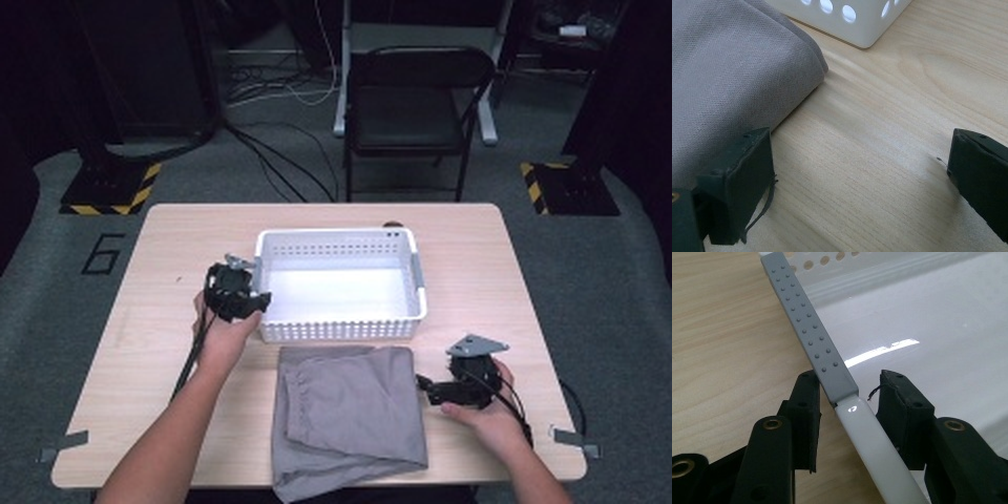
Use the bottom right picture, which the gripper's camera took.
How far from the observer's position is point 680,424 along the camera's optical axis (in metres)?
0.15

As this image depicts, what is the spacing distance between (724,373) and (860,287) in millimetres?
139

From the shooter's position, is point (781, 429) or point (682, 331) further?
point (682, 331)

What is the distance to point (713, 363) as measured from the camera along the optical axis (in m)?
0.17

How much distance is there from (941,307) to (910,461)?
0.17 metres

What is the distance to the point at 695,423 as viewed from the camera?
150mm

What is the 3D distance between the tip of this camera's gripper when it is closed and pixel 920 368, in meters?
0.09

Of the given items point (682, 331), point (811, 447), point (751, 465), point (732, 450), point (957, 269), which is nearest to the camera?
point (751, 465)

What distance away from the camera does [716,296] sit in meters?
0.20

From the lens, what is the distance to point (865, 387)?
171mm

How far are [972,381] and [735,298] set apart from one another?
208 mm

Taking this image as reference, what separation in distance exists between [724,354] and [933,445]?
0.532 ft

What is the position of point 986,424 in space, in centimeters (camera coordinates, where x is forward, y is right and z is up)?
(16.2, 10.2, -3.3)

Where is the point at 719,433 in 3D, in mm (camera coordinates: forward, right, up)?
(149, -80, -37)

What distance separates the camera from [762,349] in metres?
0.18

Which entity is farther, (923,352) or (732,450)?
(923,352)

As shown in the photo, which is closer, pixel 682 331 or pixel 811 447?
pixel 811 447

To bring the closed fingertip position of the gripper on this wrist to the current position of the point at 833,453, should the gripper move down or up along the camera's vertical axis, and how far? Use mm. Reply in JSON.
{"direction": "down", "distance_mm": 42}

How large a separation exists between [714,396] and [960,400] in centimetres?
17.8

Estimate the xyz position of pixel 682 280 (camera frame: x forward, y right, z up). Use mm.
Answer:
(205, -146, 92)

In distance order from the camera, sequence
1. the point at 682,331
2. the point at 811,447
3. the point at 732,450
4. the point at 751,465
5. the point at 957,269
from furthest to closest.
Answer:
1. the point at 957,269
2. the point at 682,331
3. the point at 732,450
4. the point at 811,447
5. the point at 751,465

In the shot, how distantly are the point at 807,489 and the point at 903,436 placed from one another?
0.09 m

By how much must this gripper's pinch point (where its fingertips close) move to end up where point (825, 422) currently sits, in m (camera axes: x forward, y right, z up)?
(0.042, -0.015, -0.023)

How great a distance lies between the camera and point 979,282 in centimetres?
21.8

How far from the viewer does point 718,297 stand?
0.651 feet

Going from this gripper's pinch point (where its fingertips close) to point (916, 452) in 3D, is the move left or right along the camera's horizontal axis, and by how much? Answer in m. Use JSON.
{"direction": "right", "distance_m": 0.021}

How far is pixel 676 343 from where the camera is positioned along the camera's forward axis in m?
0.18
